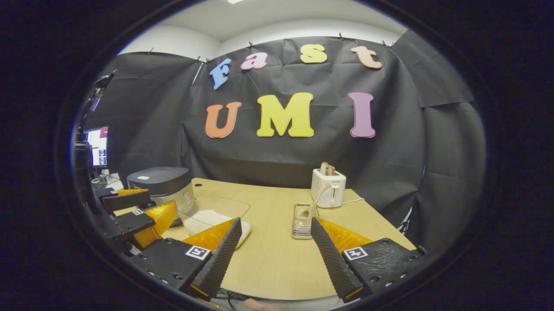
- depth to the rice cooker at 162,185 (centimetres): 30.2
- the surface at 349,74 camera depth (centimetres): 60.1
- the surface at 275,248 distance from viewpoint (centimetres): 33.6
